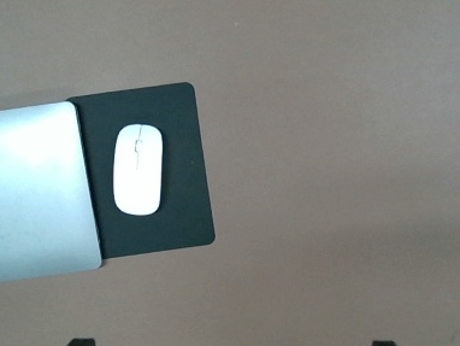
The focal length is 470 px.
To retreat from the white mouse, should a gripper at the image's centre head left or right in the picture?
right
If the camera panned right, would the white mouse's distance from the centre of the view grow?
yes
